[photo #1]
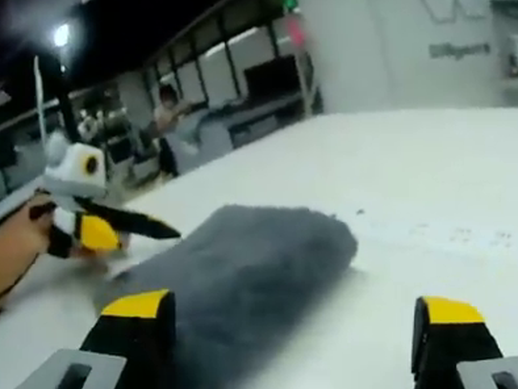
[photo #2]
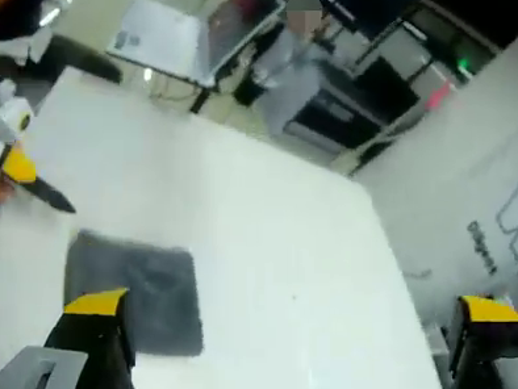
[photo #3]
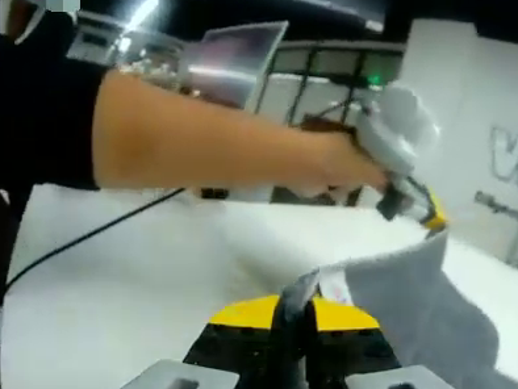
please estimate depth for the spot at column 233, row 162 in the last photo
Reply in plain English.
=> 23 cm or so.
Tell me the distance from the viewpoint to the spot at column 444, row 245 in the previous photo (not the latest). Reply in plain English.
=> The spot at column 444, row 245 in the previous photo (not the latest) sits about 215 cm away.
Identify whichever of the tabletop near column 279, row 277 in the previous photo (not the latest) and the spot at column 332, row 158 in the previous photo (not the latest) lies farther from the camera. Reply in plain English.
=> That would be the spot at column 332, row 158 in the previous photo (not the latest).
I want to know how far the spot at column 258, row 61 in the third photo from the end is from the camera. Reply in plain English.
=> It's 373 cm away.
